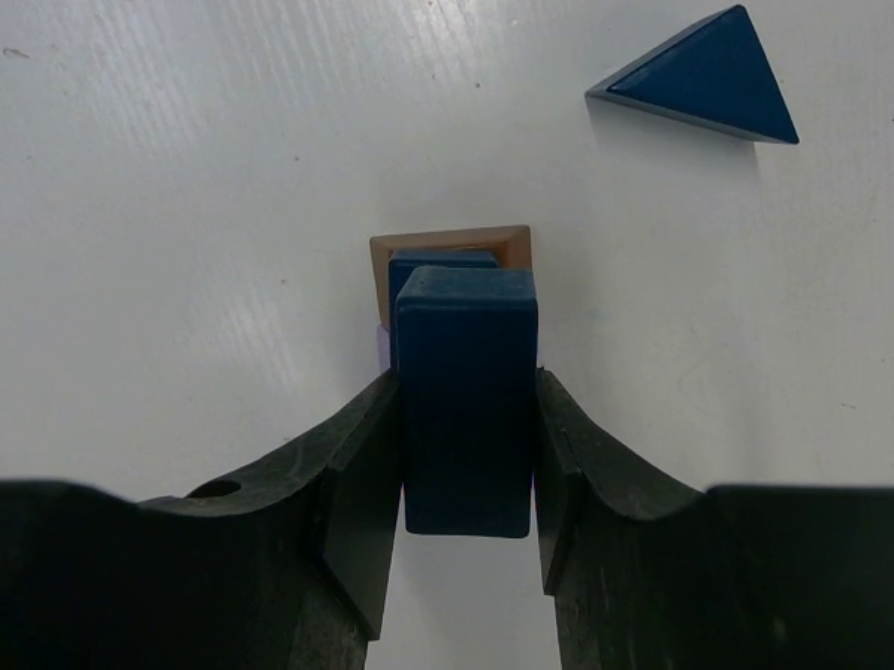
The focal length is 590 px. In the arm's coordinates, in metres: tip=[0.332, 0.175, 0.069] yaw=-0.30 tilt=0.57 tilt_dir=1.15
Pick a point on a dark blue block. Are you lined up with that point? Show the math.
Dark blue block: at (467, 329)
Where the gripper would land: (468, 382)
Gap right in the picture ~ 0.000 m
Gap up in the picture ~ 0.022 m
Picture right, in the arm's axes = (cos(yaw), sin(yaw)) = (cos(-0.30), sin(-0.30)) = (0.955, -0.296)
Picture up, in the arm's axes = (-sin(yaw), cos(yaw)) = (0.296, 0.955)
Move = gap right * picture right + gap up * picture up = 0.000 * (0.955, -0.296) + 0.022 * (0.296, 0.955) = (0.007, 0.021) m
Target = tip + move = (0.332, 0.175) + (0.007, 0.021) = (0.339, 0.196) m
Distance to move = sqrt(0.007**2 + 0.021**2) = 0.022 m
Lined up (within 0.02 m)? 0.022 >= 0.02, so no
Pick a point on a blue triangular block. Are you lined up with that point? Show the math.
Blue triangular block: at (709, 78)
Where the gripper would land: (468, 382)
Gap right in the picture ~ 0.065 m
Gap up in the picture ~ 0.075 m
Picture right, in the arm's axes = (cos(yaw), sin(yaw)) = (cos(-0.30), sin(-0.30)) = (0.955, -0.296)
Picture up, in the arm's axes = (-sin(yaw), cos(yaw)) = (0.296, 0.955)
Move = gap right * picture right + gap up * picture up = 0.065 * (0.955, -0.296) + 0.075 * (0.296, 0.955) = (0.084, 0.052) m
Target = tip + move = (0.332, 0.175) + (0.084, 0.052) = (0.416, 0.227) m
Distance to move = sqrt(0.084**2 + 0.052**2) = 0.099 m
Lined up (within 0.02 m)? 0.099 >= 0.02, so no
